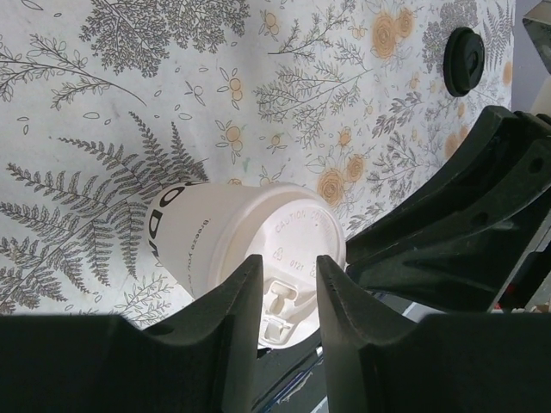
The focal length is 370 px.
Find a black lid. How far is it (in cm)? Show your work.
Pixel: (465, 46)
Edge pixels: (464, 27), (464, 95)
Apparent span = 95 - 27 = 68 px
Physical span ≈ 8.7 cm
Depth = focal length * physical span / apparent span = 370 * 8.7 / 68 = 47.3 cm
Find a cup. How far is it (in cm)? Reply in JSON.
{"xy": [217, 223], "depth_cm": 17.3}
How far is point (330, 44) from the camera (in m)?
0.34
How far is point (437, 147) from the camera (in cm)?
51.4
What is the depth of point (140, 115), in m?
0.24
